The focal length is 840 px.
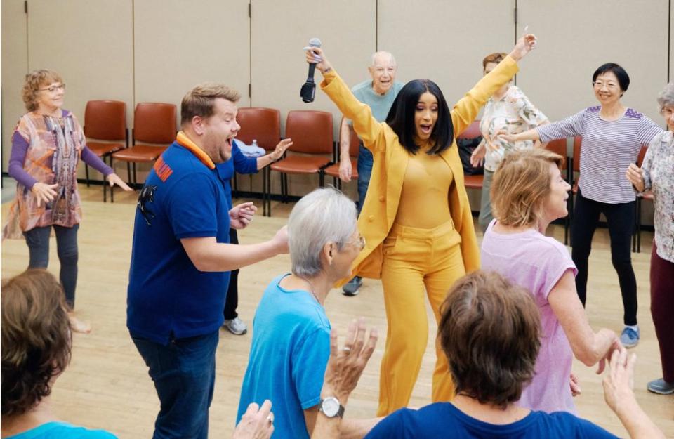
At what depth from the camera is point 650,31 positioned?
7113 millimetres

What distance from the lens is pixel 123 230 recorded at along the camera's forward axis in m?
7.29

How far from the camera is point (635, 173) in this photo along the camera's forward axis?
4.06 m

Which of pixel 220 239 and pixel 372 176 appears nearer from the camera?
pixel 220 239

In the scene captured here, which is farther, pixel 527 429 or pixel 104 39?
pixel 104 39

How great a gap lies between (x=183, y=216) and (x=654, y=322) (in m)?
2.64

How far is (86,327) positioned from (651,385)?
10.5 ft

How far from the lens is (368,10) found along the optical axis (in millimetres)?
7859

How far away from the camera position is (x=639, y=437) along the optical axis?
174cm

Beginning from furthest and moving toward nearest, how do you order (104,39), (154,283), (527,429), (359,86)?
(104,39), (359,86), (154,283), (527,429)

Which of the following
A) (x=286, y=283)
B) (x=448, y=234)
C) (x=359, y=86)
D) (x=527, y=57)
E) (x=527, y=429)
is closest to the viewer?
(x=527, y=429)

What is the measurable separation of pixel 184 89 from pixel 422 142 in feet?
17.6

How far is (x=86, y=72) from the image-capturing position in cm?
898

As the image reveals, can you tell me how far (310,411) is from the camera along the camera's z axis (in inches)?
80.9

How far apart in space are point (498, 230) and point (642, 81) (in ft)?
16.5

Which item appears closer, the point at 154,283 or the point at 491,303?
the point at 491,303

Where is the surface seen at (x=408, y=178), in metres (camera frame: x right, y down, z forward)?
(0.32, -0.18, 3.67)

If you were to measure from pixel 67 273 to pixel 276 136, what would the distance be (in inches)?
137

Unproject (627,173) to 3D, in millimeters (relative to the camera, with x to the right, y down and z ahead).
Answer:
(1453, -232, 4191)

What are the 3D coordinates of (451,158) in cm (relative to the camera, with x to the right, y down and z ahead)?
(51, -27, 373)

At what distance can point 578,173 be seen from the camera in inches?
291

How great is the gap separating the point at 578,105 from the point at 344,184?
230 cm

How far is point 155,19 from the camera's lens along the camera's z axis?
8.60 meters
